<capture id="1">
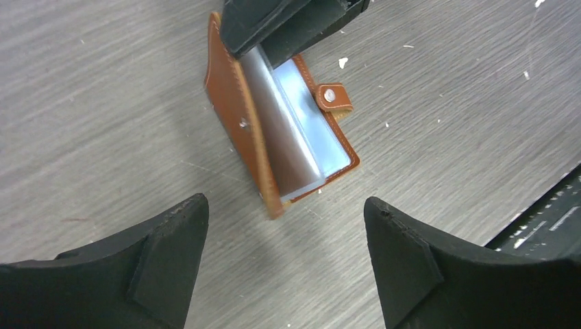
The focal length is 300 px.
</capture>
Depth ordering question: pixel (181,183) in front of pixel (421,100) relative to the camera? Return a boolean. true
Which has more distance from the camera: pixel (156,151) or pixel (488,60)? That would be pixel (488,60).
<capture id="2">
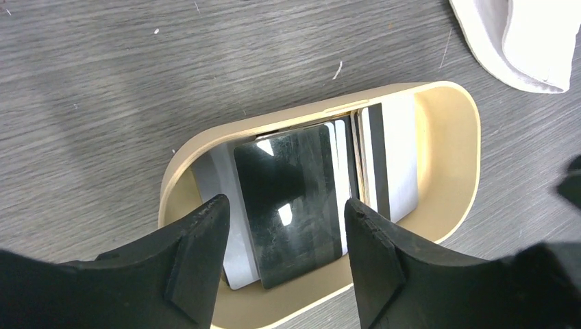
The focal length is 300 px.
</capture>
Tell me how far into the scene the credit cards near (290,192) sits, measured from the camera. I'd say 16.0 cm.
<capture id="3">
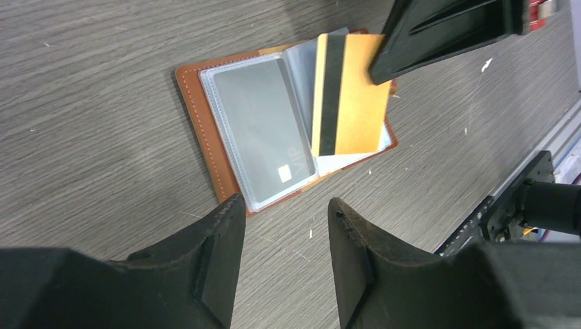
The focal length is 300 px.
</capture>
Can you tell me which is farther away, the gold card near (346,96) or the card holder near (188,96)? The gold card, it's more distant.
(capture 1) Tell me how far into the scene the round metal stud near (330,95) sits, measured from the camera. Approximately 21.0 cm.
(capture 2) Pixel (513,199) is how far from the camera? Approximately 28.9 cm.
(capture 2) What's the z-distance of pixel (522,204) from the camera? Roughly 29.8 cm from the viewpoint.
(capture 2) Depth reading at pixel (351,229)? The camera is 12.4 cm from pixel (351,229).
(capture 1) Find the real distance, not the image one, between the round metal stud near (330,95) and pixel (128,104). Somewhere around 14.2 cm.
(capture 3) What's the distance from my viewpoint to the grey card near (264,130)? The camera is 19.5 cm from the grey card near (264,130).
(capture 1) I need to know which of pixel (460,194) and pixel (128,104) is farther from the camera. Pixel (460,194) sits farther back.
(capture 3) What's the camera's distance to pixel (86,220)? The depth is 15.7 cm.
